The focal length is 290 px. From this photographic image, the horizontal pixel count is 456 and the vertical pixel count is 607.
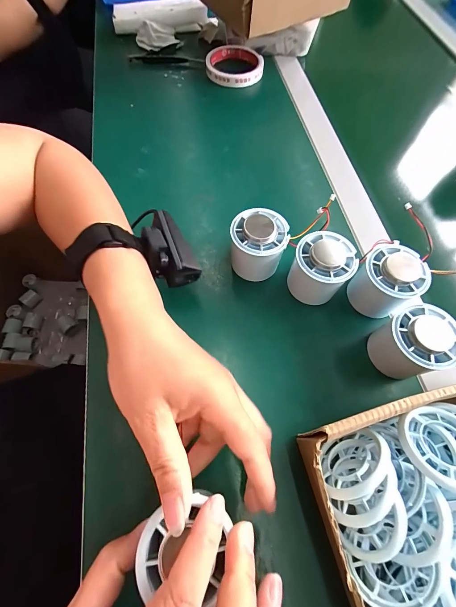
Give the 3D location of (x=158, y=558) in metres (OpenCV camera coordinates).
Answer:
(-0.040, 0.145, 0.163)

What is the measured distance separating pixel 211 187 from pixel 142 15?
1.279ft

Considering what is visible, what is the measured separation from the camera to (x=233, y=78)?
0.45 meters

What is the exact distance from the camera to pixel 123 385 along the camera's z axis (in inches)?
6.92

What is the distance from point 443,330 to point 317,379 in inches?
4.22

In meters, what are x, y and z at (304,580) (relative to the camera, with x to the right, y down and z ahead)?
(0.055, 0.199, 0.207)

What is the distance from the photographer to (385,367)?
10.00 inches

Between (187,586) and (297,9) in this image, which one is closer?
(187,586)

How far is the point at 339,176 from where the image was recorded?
716 mm

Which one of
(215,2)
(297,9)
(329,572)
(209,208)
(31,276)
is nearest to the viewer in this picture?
(329,572)

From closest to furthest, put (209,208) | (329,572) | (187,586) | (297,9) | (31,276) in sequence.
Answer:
(187,586), (329,572), (209,208), (297,9), (31,276)

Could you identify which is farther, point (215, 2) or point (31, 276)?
point (31, 276)

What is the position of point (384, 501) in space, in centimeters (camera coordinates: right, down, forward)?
(9.9, 12.6, 18.3)

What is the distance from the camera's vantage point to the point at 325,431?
7.08 inches

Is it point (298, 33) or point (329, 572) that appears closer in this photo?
point (329, 572)

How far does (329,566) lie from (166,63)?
0.66 m

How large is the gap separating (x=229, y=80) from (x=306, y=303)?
38.7cm

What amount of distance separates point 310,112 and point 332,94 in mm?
1109

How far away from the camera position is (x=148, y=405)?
0.17m

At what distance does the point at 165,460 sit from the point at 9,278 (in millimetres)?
1123

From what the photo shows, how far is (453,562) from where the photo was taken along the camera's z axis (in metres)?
0.17

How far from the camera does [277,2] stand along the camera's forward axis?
366 millimetres

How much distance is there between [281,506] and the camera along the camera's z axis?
23.0 cm
